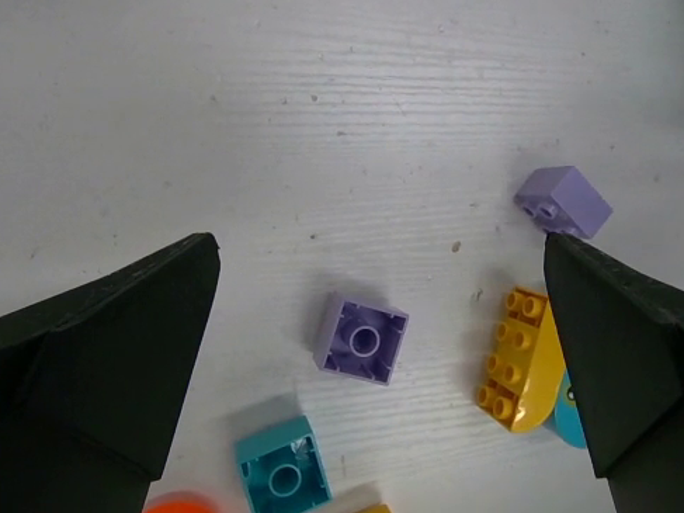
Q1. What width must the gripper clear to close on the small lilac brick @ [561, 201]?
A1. Approximately 4.3 cm.

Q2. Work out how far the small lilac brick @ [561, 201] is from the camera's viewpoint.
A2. Somewhere near 25.6 cm.

